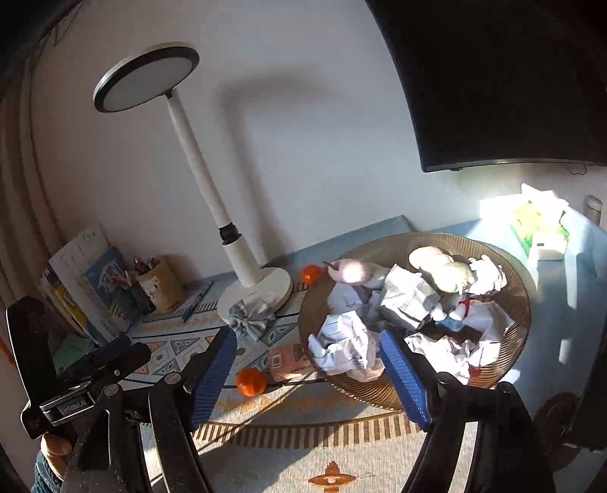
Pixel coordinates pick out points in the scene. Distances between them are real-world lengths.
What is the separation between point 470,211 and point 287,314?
1.517ft

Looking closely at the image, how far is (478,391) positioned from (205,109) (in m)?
0.530

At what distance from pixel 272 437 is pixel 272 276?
0.315 meters

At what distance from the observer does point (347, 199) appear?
447 mm

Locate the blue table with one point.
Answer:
(569,341)

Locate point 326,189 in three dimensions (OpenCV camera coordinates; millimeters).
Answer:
(39, -155, 439)

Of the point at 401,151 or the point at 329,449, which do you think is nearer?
the point at 329,449

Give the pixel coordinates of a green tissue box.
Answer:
(538, 227)

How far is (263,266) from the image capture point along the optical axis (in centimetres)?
53.2

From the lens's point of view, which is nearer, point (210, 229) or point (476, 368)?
point (476, 368)

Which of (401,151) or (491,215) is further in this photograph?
(491,215)

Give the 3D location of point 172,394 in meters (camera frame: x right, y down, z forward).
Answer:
(-0.048, 0.045, 0.064)

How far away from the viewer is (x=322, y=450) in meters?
0.188

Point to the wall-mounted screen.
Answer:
(511, 76)

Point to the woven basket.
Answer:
(520, 303)

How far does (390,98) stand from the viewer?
1.070ft

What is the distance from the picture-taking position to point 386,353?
0.343 ft

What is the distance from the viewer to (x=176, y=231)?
49.9 centimetres

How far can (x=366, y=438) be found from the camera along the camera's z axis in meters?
0.187

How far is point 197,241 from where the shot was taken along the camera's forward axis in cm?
51.3

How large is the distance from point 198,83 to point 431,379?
54.1 centimetres
